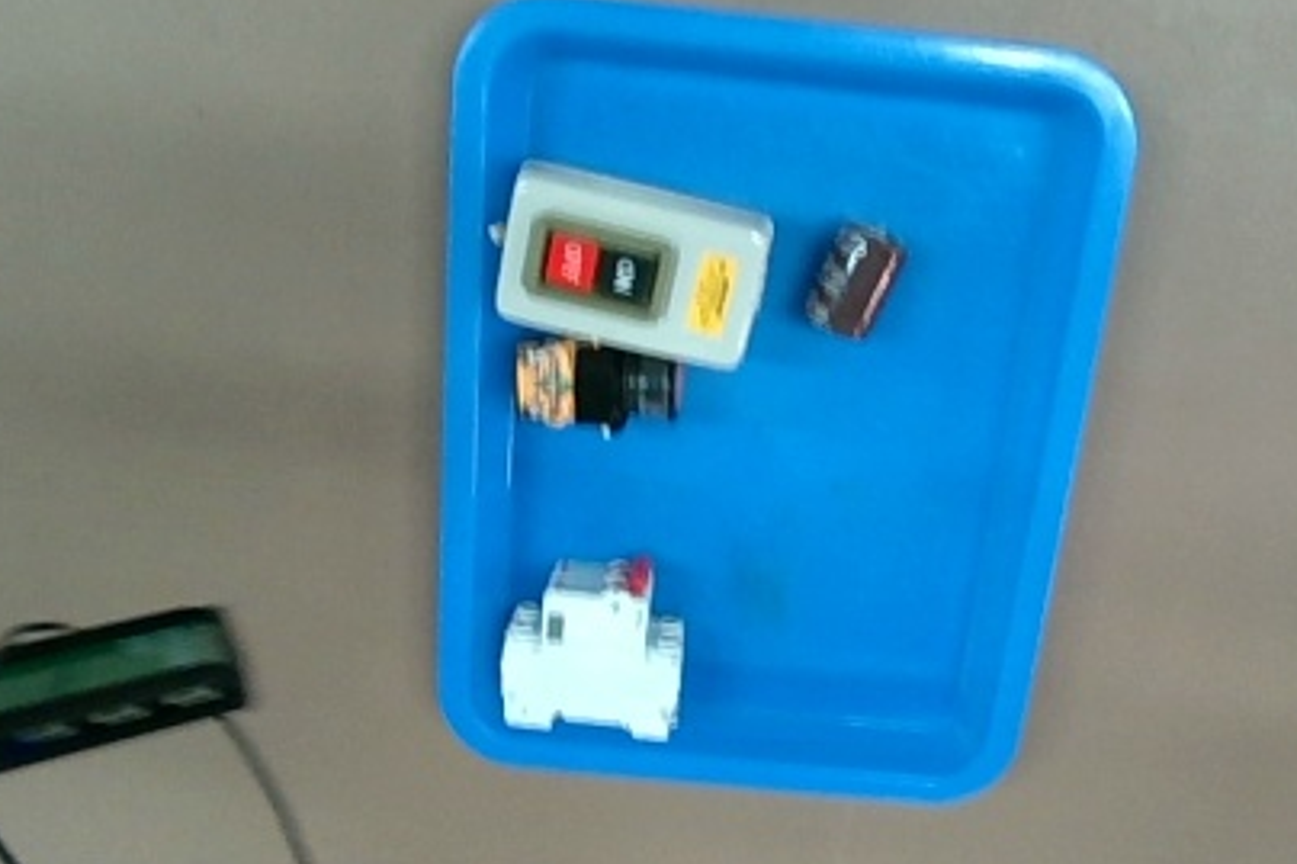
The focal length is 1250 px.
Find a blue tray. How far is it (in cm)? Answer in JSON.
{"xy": [845, 512], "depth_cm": 55.9}
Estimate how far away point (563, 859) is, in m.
0.624
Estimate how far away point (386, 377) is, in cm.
53.9
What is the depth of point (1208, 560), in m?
0.566
